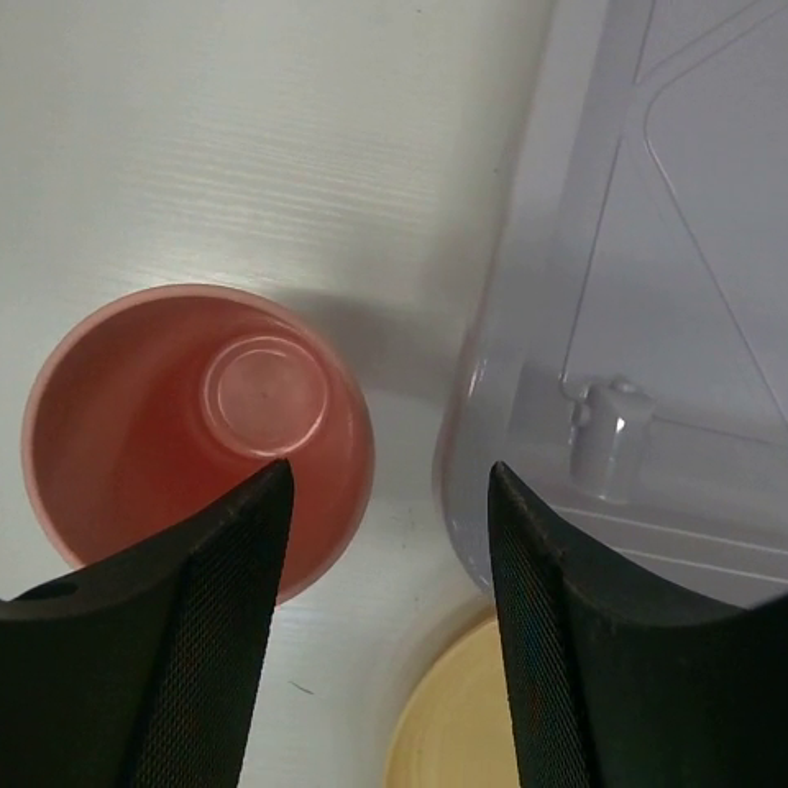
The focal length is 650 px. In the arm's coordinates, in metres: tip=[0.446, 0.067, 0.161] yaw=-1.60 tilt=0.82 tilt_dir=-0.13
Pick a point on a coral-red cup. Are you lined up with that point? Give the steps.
Coral-red cup: at (187, 384)
Spot straight below the gripper: (381, 457)
Error right in the image ≈ -0.075 m
Error up in the image ≈ 0.014 m
Image right, in the arm's axes = (cos(yaw), sin(yaw)) = (cos(-1.60), sin(-1.60)) = (-0.029, -1.000)
Image up, in the arm's axes = (-sin(yaw), cos(yaw)) = (1.000, -0.029)
Move = error right × image right + error up × image up = -0.075 × (-0.029, -1.000) + 0.014 × (1.000, -0.029) = (0.016, 0.075) m
New position = tip + move = (0.446, 0.067) + (0.016, 0.075) = (0.462, 0.142) m
Length of the move = √(0.016² + 0.075²) = 0.077 m
Lined up (within 0.02 m)? 0.077 ≥ 0.02, so no
